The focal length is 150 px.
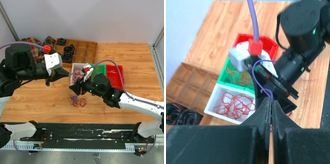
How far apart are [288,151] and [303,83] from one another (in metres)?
0.574

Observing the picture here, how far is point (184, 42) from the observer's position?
808 millimetres

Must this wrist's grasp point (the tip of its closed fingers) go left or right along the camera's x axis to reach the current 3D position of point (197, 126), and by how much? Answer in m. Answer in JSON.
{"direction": "left", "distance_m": 0.036}

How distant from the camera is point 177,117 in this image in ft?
2.036

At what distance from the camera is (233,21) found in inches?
32.06

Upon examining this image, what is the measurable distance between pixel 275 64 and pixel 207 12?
781 mm

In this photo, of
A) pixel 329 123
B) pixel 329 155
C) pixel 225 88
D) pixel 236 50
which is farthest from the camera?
pixel 225 88

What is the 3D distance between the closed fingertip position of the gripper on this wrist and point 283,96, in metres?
0.122

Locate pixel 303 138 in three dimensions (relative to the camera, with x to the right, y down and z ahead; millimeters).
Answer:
(12, 13, 31)

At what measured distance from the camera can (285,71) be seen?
0.884ft

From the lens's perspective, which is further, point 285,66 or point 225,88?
point 225,88

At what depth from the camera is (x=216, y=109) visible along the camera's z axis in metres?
0.616

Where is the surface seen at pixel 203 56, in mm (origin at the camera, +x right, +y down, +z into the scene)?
(-217, -127, 790)

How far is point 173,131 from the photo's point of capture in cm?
3.7

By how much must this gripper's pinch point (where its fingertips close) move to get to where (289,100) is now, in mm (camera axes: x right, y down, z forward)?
(56, 16, 127)

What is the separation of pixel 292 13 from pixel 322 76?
0.416 metres

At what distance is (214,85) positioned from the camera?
27.51 inches

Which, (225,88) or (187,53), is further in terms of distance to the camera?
(187,53)

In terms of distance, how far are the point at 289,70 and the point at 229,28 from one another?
0.622 meters

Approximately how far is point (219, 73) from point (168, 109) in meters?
0.252

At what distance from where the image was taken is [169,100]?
2.317ft

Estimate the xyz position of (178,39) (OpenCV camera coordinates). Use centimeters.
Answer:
(-33.0, -20.8, 77.6)

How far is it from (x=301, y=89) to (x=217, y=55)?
0.446 metres

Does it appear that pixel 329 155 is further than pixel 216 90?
No

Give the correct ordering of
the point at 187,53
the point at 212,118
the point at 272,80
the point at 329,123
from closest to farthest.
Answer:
the point at 272,80 → the point at 329,123 → the point at 212,118 → the point at 187,53

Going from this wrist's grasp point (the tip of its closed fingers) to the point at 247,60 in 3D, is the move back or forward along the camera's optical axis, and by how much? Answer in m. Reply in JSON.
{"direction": "forward", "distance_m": 0.076}

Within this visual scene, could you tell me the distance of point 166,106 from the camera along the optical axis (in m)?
0.654
